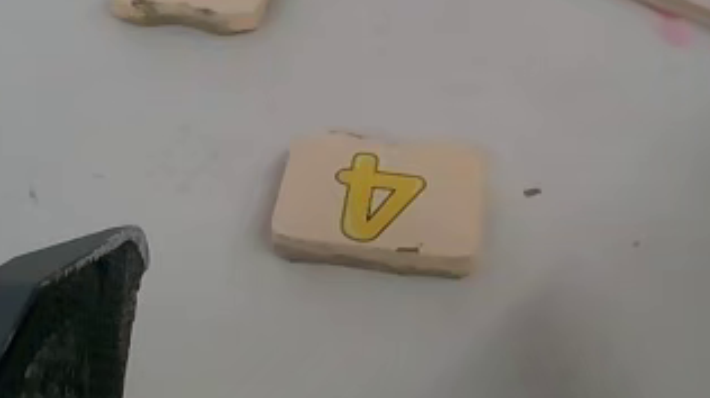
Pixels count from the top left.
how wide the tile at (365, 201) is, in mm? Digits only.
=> 35
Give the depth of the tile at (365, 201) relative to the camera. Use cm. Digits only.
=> 15.0
